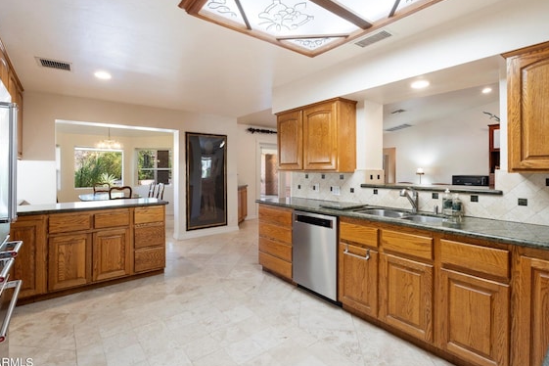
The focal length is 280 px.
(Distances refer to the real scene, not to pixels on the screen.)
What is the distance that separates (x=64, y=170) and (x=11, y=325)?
6035mm

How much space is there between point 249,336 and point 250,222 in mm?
4621

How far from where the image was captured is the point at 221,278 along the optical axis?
335cm

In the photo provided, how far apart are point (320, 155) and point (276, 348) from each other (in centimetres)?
190

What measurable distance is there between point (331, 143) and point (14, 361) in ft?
9.96

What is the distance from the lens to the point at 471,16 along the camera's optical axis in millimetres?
1941

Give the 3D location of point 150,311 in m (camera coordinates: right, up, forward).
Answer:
(-1.13, -1.17, 2.58)

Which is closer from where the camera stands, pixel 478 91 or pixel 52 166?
pixel 52 166

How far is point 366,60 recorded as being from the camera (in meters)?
2.61

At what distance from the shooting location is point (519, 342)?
5.11 feet

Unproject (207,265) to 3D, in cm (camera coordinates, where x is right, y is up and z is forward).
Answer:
(-89, -110, 378)

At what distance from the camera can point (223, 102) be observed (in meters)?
4.44

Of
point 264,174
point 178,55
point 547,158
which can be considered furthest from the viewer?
point 264,174

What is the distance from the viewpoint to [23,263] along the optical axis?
8.70ft

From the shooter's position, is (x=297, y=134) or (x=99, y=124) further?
(x=99, y=124)

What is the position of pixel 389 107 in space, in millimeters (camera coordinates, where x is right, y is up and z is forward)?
(2192, 1444, 5211)

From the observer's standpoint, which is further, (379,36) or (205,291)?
(205,291)

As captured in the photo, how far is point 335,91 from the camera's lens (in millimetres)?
2909

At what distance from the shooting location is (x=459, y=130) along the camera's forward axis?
7.07m

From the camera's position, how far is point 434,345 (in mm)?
1920

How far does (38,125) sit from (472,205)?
5.10 meters

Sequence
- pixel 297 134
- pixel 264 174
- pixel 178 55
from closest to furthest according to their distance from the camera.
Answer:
pixel 178 55
pixel 297 134
pixel 264 174

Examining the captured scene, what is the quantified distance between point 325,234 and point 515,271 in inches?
55.0
